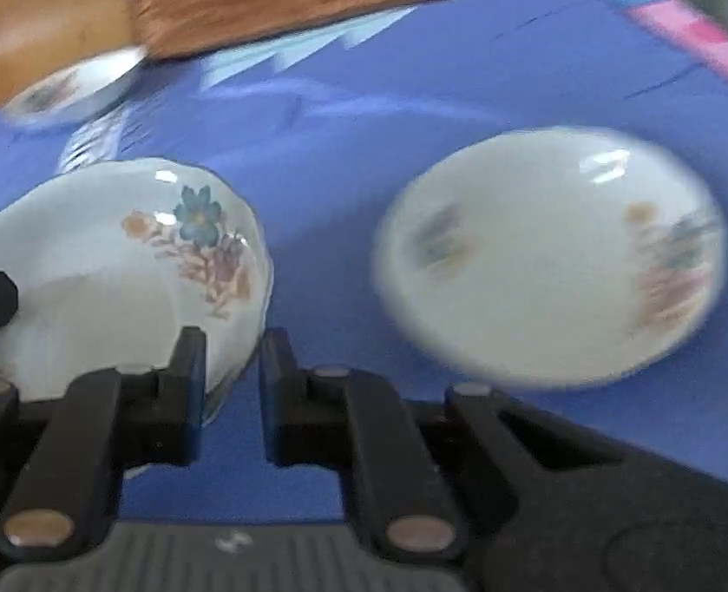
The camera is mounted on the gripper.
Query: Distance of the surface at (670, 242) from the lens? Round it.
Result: 0.21m
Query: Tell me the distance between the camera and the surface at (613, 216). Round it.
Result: 0.23m
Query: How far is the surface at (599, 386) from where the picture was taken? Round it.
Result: 0.19m
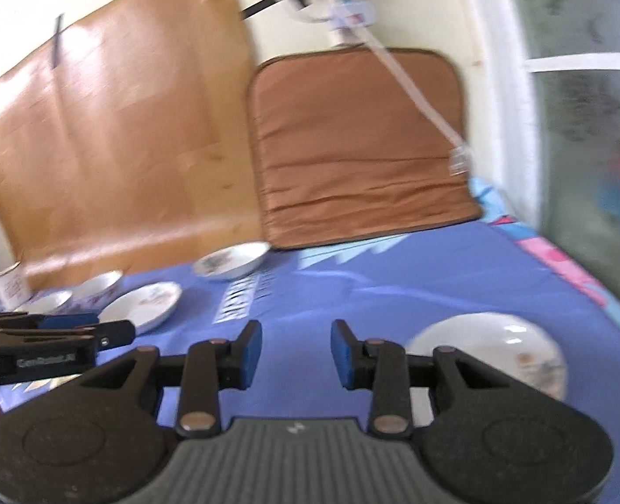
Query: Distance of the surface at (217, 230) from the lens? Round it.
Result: 0.59m
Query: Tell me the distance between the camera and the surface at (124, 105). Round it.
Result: 0.50m
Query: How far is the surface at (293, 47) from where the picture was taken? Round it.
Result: 0.47m
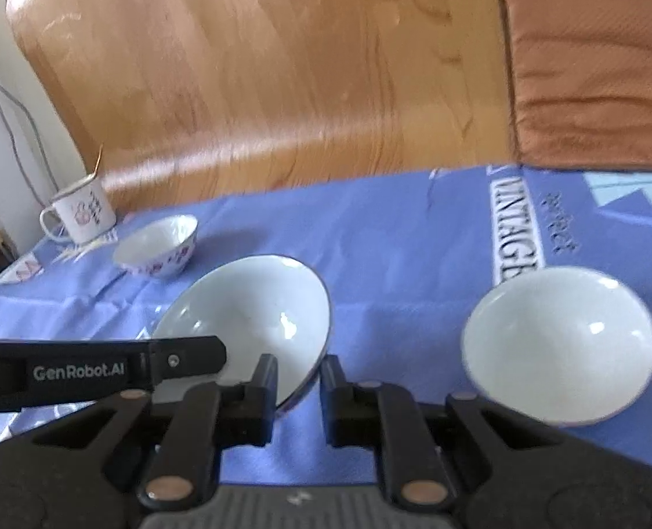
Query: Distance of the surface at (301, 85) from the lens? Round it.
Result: 0.52m
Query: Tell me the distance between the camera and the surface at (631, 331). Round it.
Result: 0.16m
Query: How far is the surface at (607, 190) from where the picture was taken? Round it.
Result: 0.32m
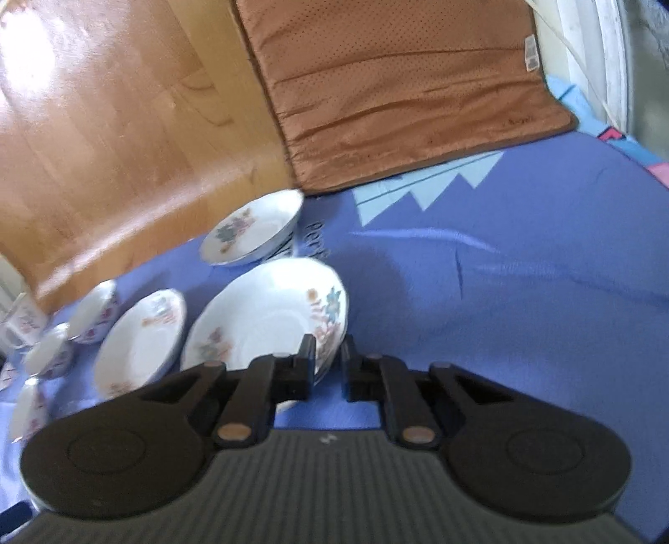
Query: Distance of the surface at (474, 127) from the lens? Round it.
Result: 0.30m
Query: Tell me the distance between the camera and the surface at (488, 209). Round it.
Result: 0.21m
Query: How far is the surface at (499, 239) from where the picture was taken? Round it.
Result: 0.18m
